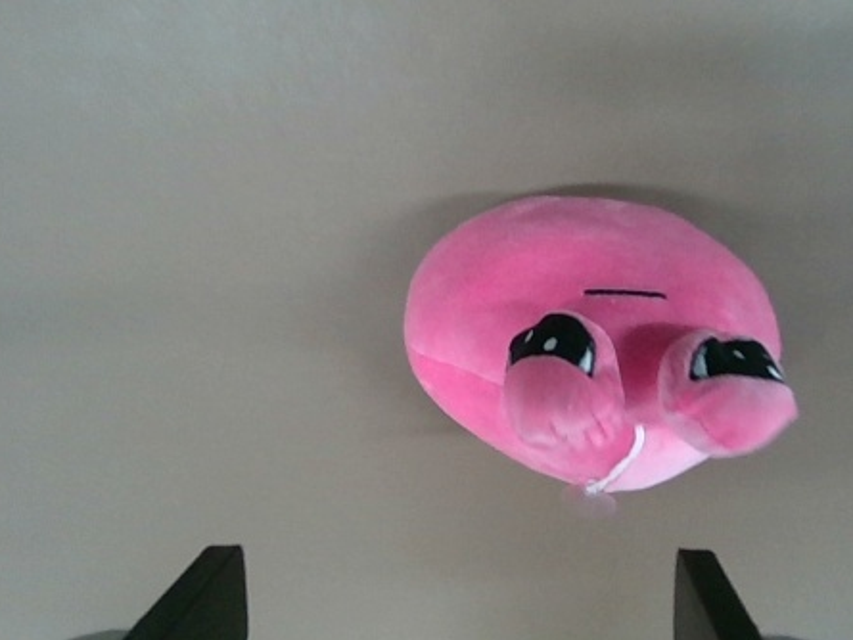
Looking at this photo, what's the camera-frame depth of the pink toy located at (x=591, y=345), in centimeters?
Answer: 28.4 centimeters
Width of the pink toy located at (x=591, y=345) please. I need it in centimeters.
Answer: 17.2 centimeters
